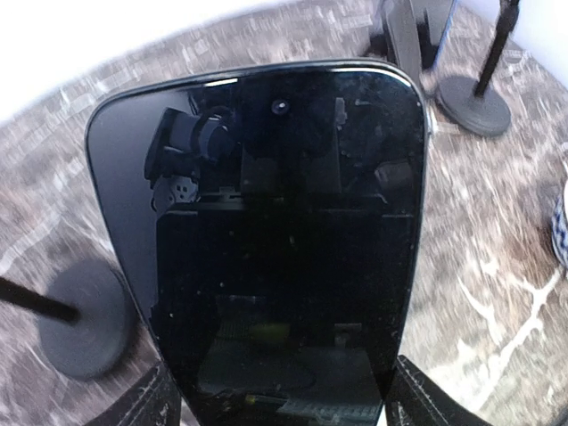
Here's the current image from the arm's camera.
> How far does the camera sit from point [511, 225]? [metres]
Looks like 0.254 m.
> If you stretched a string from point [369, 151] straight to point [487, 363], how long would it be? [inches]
Roughly 9.9 in.
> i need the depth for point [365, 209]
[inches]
About 2.4 in from the camera.
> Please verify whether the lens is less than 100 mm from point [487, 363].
No.
